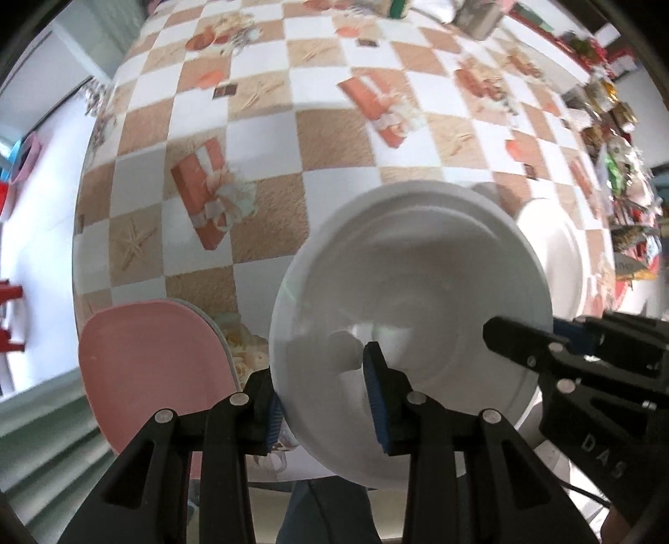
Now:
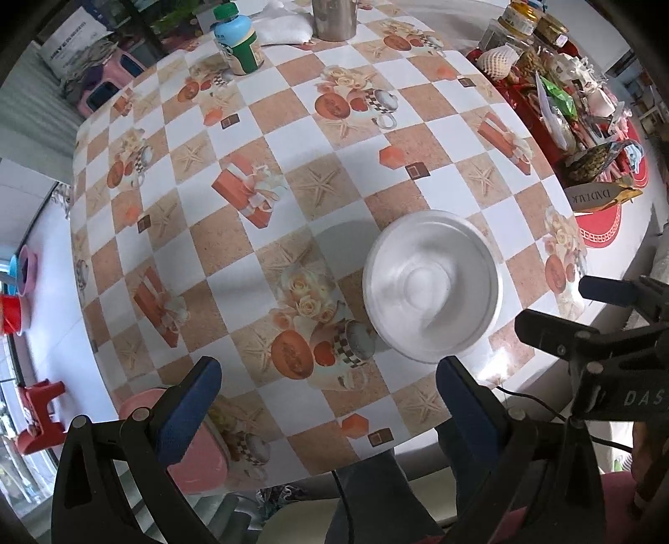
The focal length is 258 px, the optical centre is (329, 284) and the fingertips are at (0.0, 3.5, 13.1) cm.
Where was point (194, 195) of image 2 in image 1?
[311, 84]
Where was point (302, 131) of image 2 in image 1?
[442, 86]
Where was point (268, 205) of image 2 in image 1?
[402, 130]
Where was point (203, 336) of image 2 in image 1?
[267, 246]
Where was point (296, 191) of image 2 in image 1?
[433, 132]
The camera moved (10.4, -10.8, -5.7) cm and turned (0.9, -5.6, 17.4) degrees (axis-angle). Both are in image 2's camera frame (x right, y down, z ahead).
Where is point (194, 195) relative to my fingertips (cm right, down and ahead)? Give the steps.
Match in image 1: (311, 84)
Lens distortion: too large to triangulate
Estimated depth ≈ 25.3 cm
Right of the camera ≈ -15.5 cm
Down from the camera ≈ -10.3 cm
Offset = (right, down, depth) − fingertips = (-15.5, -10.3, 25.3) − (0.0, 3.5, 13.1) = (-15.5, -13.8, 12.2) cm
If I closed now, would that point be between the fingertips? no
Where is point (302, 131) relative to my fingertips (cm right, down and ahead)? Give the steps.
Match in image 1: (442, 86)
Lens distortion: too large to triangulate
Estimated depth ≈ 25.2 cm
Right of the camera ≈ -3.1 cm
Down from the camera ≈ -17.3 cm
Offset = (right, down, depth) − fingertips = (-3.1, -17.3, 25.2) − (0.0, 3.5, 13.1) = (-3.1, -20.8, 12.1) cm
If I closed now, would that point be between the fingertips? no
